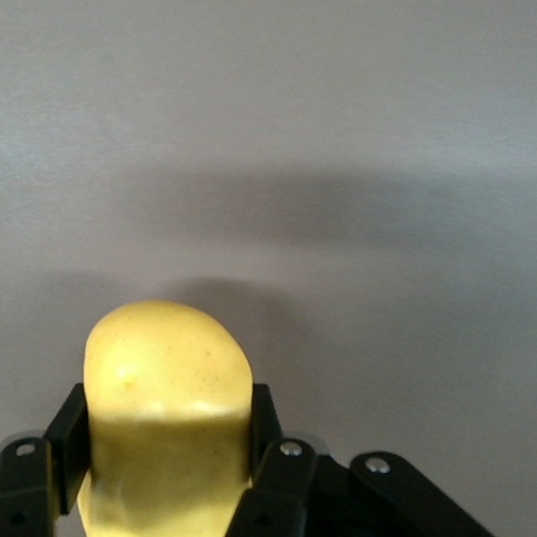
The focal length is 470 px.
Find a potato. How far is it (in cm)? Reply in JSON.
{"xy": [168, 382], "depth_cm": 12.7}
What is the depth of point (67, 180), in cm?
19.0
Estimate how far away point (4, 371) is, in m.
0.202
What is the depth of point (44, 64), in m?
0.185
